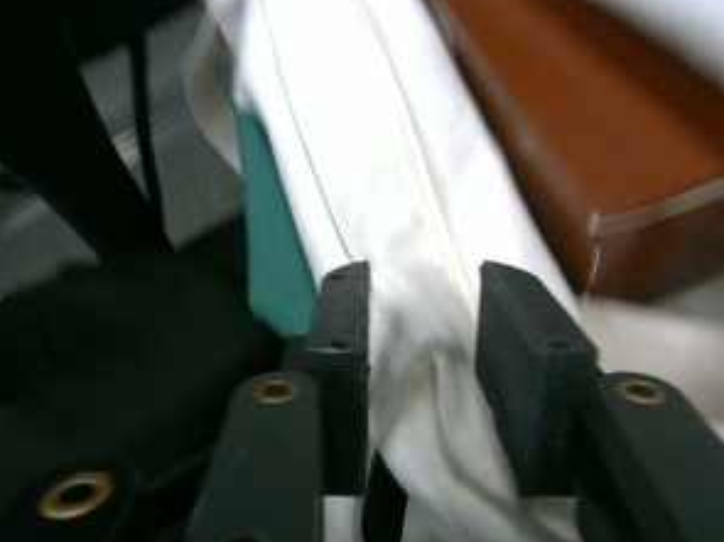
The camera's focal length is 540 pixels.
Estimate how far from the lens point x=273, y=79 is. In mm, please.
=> 182 mm
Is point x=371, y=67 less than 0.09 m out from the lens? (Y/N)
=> N
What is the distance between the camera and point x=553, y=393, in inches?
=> 2.9 in
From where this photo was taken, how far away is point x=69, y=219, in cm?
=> 45.4 cm
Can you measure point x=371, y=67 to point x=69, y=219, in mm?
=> 376 mm
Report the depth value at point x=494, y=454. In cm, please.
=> 9.4 cm
